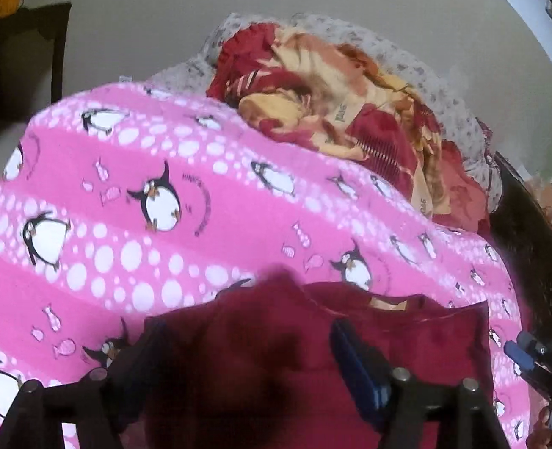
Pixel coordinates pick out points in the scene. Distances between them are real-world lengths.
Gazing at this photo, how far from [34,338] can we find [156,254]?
0.128 metres

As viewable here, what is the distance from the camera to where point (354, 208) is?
302 mm

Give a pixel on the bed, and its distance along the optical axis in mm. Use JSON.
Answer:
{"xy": [169, 263], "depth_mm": 197}

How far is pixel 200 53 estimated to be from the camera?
71.1cm

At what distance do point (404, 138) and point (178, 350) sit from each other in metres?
0.731

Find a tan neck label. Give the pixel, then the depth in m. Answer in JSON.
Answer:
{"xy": [387, 306], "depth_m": 0.229}

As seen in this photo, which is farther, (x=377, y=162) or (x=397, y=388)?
(x=377, y=162)

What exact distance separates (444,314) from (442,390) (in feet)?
0.753

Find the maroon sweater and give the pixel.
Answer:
[401,348]

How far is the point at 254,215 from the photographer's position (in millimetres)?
221

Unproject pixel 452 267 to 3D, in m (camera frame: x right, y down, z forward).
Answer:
(0.330, 0.069, 0.398)

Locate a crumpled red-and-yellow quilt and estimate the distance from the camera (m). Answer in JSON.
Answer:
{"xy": [360, 107], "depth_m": 0.597}

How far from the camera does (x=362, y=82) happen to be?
0.594 metres

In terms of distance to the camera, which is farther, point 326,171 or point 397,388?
point 326,171

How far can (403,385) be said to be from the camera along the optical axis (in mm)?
65

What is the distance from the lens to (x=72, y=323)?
14.1 centimetres

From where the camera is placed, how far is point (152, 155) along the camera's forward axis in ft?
0.684

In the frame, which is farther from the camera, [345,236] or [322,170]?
[322,170]

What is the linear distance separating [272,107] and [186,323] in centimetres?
34.4

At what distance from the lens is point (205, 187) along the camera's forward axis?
213mm

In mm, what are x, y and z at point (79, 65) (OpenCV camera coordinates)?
(-1035, -927, 925)
